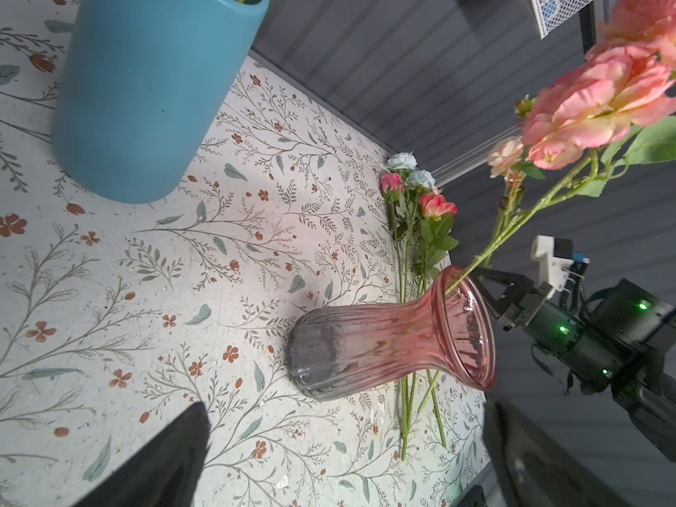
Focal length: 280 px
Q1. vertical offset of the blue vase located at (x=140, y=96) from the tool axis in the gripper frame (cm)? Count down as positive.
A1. -9.0

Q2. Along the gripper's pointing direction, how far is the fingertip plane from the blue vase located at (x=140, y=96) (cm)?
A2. 14.0

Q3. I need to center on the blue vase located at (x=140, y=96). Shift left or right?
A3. left

